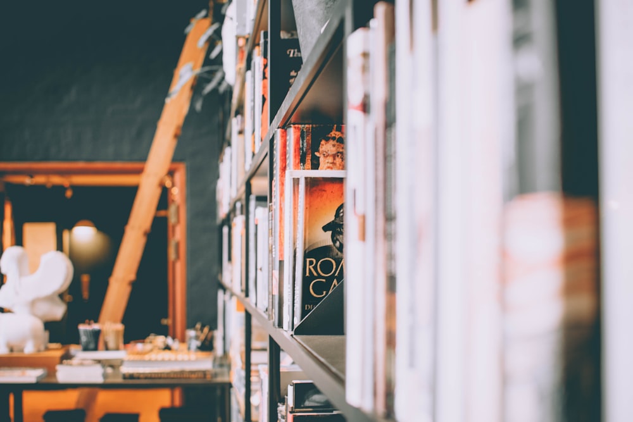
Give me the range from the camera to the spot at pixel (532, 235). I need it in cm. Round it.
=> 53 cm
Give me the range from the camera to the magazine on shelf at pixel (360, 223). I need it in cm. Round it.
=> 66 cm
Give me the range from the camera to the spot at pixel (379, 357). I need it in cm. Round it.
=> 64 cm
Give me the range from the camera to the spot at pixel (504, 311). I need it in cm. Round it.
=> 53 cm
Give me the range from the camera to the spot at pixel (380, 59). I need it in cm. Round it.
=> 63 cm
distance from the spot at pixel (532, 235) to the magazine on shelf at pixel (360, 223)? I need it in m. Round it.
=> 0.17 m
